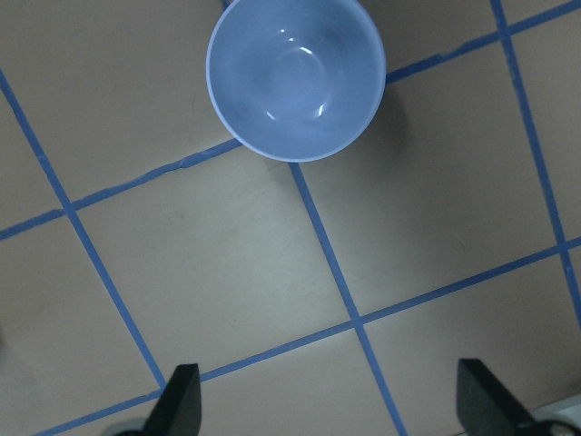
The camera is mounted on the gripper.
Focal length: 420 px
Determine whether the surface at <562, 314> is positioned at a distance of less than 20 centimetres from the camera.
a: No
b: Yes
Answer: a
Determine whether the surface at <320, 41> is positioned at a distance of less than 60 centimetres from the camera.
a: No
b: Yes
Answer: b
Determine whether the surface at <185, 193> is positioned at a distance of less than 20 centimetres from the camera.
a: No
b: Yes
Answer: a
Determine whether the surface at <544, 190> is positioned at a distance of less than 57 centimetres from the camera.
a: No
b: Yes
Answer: b
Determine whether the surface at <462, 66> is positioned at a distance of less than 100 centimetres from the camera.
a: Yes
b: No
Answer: a
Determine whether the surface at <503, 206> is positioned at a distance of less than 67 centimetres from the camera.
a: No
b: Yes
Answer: b
